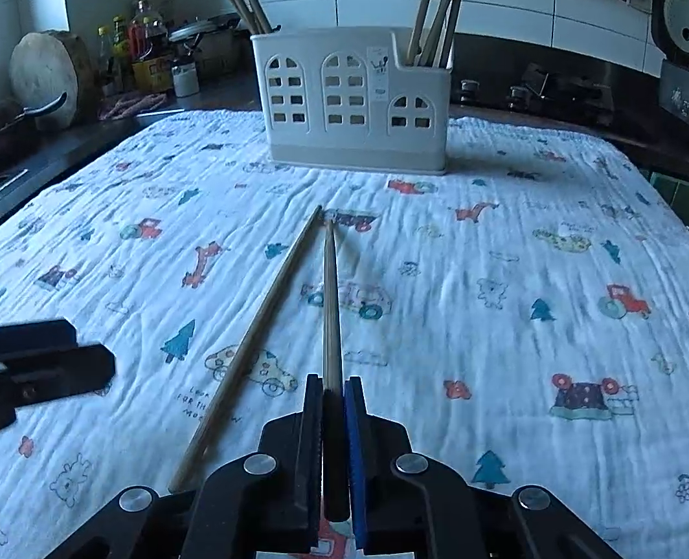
Determine the additional camera distance of point (256,33) over point (564,486). Round it. Tell me briefly.
The front-to-back separation from point (564,486) back to point (256,33) is 20cm.
depth of point (271,184)
Round it. Tell me briefly.
Point (271,184) appears at a camera distance of 36cm.
How far is point (363,239) from where the picture was taken? Round it. Tell me briefly.
The camera sees point (363,239) at a depth of 28cm.
